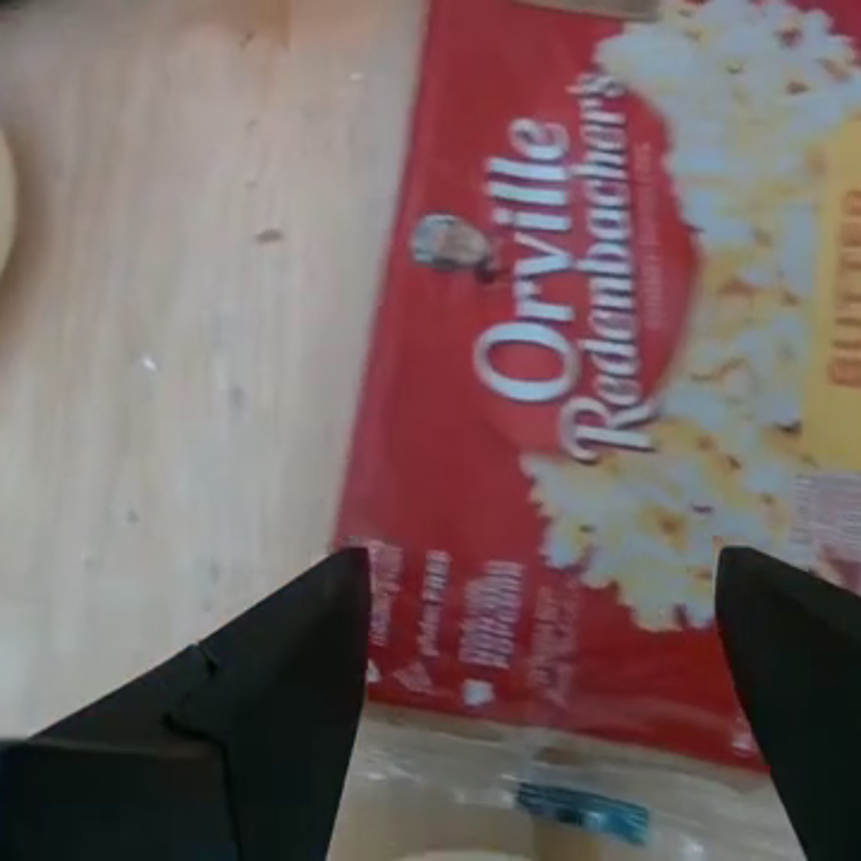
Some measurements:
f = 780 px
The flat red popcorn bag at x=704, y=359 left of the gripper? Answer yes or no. No.
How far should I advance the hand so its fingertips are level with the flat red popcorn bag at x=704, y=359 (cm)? Roughly 3.1 cm.
